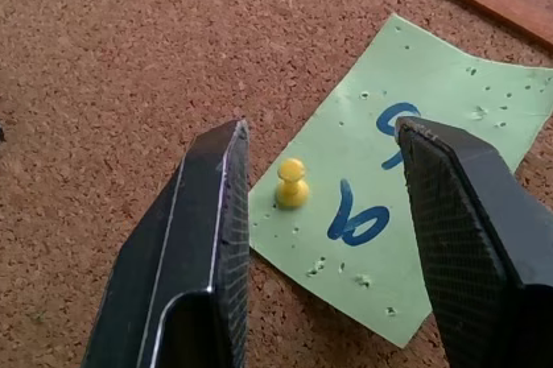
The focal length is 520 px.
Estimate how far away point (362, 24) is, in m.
0.16
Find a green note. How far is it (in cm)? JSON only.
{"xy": [376, 184], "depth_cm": 12.9}
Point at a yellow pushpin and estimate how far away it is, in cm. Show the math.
Position in the image: (293, 182)
Endpoints: (292, 158), (292, 209)
Size in the image = 209 − 158 = 51 px
Actual size ≈ 1.3 cm
Distance from the camera = focal length × actual size ÷ size in the image = 520 × 1.3 ÷ 51 = 13.3 cm
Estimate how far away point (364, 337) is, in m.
0.11
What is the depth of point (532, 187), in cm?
12.5
